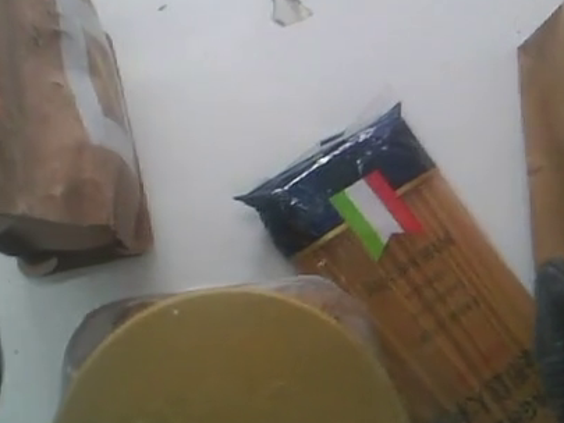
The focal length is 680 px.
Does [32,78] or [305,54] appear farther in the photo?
[305,54]

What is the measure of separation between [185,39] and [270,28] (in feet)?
0.152

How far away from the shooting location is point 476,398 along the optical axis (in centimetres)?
31.0

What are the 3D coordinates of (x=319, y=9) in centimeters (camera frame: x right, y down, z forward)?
(2.1, -11.1, 36.7)

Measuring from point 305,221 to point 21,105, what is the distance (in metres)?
0.159

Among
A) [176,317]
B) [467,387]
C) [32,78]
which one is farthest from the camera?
[467,387]

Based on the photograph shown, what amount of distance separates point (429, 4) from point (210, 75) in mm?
127

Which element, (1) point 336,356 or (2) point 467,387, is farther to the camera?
(2) point 467,387

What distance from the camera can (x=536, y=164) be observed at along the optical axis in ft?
1.150

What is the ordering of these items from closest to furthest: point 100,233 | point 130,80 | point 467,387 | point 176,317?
1. point 176,317
2. point 100,233
3. point 467,387
4. point 130,80

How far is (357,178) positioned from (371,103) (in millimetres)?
52

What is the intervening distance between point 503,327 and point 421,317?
38 mm

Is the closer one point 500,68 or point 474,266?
point 474,266

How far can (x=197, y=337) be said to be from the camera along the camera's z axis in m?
0.177

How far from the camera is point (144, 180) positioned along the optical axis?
1.134 feet

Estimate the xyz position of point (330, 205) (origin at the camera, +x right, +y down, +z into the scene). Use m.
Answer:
(0.023, -0.003, 0.325)

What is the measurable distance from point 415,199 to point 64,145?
0.577ft

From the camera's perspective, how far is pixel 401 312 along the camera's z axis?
31.5 cm

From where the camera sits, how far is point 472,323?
0.317 metres

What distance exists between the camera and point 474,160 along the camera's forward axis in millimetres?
358

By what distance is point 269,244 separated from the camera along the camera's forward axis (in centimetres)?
34.5

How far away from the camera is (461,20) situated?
0.372 metres

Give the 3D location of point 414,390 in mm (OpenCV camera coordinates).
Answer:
(57, 77, 313)
